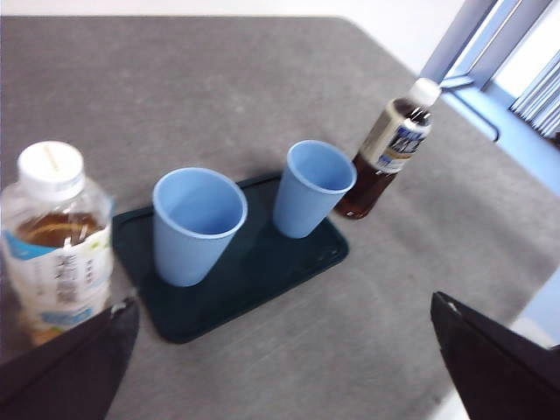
Q: What's the camera depth reading for the tray, in cm? Format: JSON
A: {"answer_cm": 47.3}
Q: Width of the bottle at <403, 124> please. Measure in cm. Format: JSON
A: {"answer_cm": 5.9}
Q: What's the minimum gripper opening that fits around the blue cup at <199, 205>, in cm? Format: JSON
A: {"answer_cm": 7.7}
Q: The blue cup at <199, 205> — how long is it, in cm? Format: JSON
A: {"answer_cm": 11.5}
